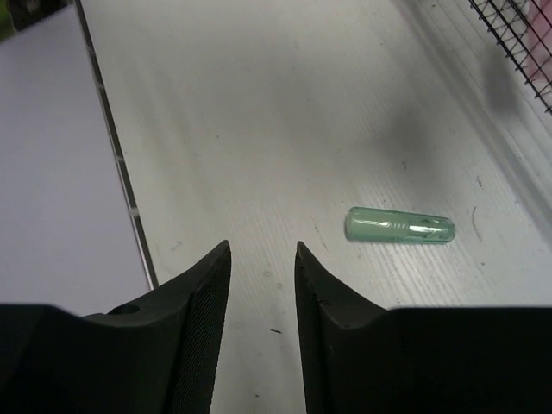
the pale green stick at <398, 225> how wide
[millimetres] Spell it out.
twenty-six millimetres
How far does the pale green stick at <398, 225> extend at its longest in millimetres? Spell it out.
eighty-six millimetres
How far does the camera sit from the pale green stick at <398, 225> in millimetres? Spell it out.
two hundred seventy-two millimetres
